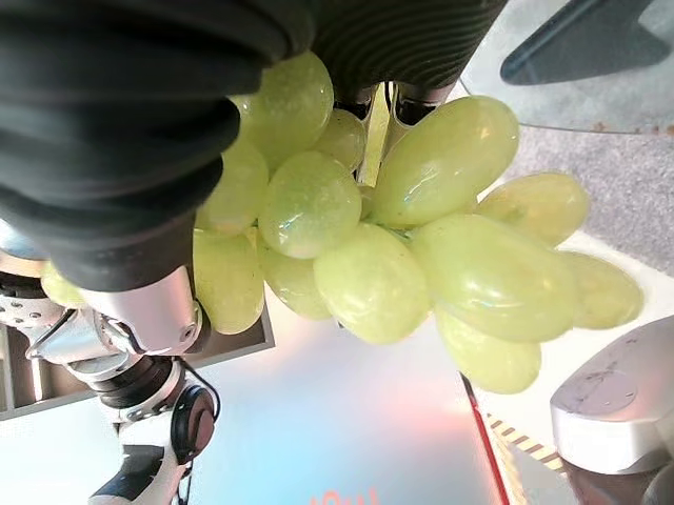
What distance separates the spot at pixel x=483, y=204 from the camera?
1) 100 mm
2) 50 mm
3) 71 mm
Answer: 1) 100 mm
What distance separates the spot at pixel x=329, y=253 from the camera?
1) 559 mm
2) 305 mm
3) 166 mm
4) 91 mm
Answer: 4) 91 mm
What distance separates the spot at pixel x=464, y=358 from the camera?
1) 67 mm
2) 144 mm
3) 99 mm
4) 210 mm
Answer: 3) 99 mm
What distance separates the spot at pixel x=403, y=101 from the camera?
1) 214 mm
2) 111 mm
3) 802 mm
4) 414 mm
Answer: 2) 111 mm
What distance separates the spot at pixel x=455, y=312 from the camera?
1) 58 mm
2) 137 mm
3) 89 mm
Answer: 3) 89 mm
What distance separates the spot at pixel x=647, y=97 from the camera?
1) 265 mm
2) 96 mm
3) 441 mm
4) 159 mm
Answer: 3) 441 mm
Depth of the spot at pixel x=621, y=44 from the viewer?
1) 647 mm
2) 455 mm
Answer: 2) 455 mm
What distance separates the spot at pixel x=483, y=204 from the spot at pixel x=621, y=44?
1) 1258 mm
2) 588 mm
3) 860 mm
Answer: 2) 588 mm
